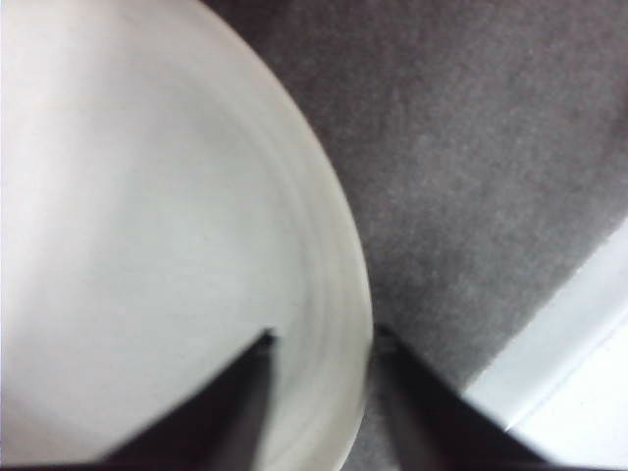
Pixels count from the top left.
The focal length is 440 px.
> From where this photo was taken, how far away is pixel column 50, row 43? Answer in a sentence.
The image puts pixel column 50, row 43 at a depth of 13.4 cm.
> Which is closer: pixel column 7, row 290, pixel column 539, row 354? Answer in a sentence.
Of pixel column 7, row 290 and pixel column 539, row 354, the shallower in depth is pixel column 539, row 354.
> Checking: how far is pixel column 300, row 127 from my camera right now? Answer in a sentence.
Pixel column 300, row 127 sits 12.4 cm from the camera.
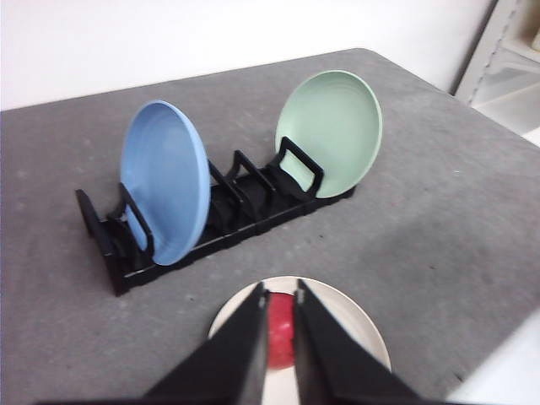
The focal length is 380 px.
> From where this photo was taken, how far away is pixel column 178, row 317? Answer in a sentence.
The image puts pixel column 178, row 317 at a depth of 46.4 cm.
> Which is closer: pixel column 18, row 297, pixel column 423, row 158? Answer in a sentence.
Of pixel column 18, row 297 and pixel column 423, row 158, the shallower in depth is pixel column 18, row 297.
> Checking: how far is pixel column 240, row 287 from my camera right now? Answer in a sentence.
Pixel column 240, row 287 sits 50.5 cm from the camera.
